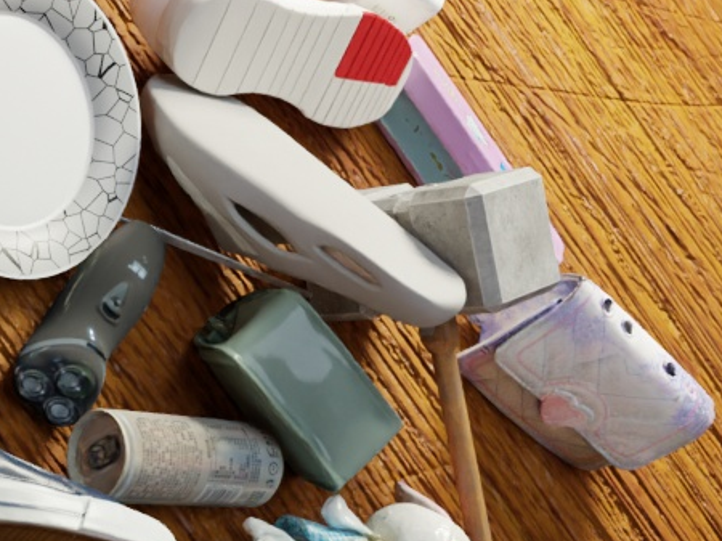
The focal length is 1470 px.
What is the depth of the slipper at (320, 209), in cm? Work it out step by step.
Opposite edges: (146, 84), (452, 320)
Actual size across the line of sight ~ 25.2 cm
Apparent size = sqrt((452 - 146)**2 + (320 - 84)**2) = 386 px
Depth = focal length * actual size / apparent size = 1470 * 25.2 / 386 = 96.0 cm
